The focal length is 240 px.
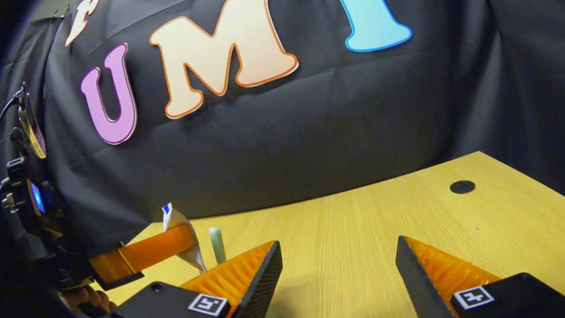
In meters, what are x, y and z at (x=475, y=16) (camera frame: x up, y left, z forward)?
(0.419, -0.463, 0.321)

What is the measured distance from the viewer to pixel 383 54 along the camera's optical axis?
43.2 centimetres

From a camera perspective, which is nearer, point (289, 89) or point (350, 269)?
point (350, 269)

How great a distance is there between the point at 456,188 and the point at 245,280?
1.355 feet

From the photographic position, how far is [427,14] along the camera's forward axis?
367 millimetres

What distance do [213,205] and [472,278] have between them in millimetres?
628

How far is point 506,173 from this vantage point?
291 mm

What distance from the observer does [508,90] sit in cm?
34.8

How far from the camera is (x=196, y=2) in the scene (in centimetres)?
45.4

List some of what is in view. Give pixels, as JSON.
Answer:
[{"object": "toothpaste", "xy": [177, 219]}, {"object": "toothbrush", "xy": [216, 244]}]

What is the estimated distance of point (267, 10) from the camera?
449 millimetres

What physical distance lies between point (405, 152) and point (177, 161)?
1.927ft

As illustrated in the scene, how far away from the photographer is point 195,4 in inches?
17.92

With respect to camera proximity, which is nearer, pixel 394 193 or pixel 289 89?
pixel 394 193

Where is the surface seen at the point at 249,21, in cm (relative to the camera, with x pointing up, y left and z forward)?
(36.5, 10.1, 46.1)

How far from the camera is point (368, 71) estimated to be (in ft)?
1.48

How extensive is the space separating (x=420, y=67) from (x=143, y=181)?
0.83m

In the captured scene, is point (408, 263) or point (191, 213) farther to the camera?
point (191, 213)
